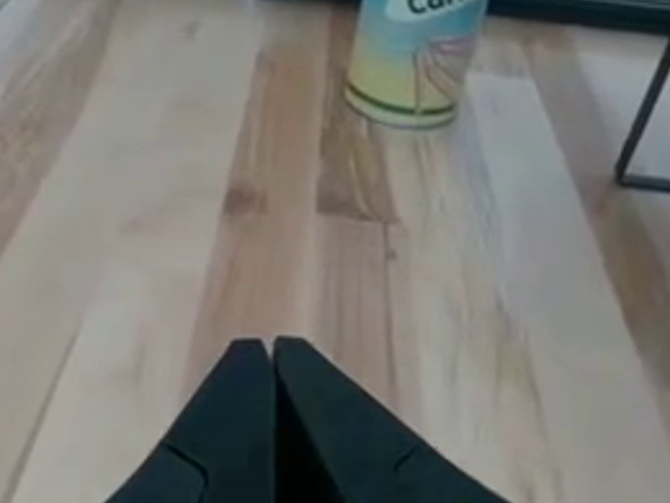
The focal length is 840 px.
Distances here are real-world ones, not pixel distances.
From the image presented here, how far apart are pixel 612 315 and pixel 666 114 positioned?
21.9 cm

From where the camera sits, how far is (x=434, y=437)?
0.304 meters

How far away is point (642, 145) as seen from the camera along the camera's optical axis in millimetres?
510

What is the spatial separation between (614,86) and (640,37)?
10.0 centimetres

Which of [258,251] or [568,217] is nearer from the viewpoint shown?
[258,251]

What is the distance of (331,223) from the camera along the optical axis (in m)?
0.397

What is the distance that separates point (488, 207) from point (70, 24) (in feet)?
0.973

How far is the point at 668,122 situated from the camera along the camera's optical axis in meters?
0.539

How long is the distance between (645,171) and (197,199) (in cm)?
24.9

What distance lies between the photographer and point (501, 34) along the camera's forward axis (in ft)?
2.019

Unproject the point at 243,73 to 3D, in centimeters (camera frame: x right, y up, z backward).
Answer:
(-5.8, 10.9, -50.6)

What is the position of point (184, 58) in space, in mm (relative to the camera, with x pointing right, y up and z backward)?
(-96, 122, -513)

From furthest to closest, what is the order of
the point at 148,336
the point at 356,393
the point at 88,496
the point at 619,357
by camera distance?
1. the point at 619,357
2. the point at 148,336
3. the point at 88,496
4. the point at 356,393

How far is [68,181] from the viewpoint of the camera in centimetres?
38.7

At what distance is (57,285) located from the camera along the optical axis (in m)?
0.328

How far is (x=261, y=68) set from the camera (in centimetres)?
51.6

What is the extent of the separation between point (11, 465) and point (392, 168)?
25.7 cm

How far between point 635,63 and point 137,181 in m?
0.373

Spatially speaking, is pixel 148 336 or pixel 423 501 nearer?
pixel 423 501

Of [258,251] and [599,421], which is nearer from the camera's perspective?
[599,421]

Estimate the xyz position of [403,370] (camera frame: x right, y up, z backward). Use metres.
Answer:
(0.024, -0.045, -0.328)

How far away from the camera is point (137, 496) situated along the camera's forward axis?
0.205 feet

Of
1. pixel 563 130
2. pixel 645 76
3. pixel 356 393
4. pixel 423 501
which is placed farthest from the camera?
pixel 645 76
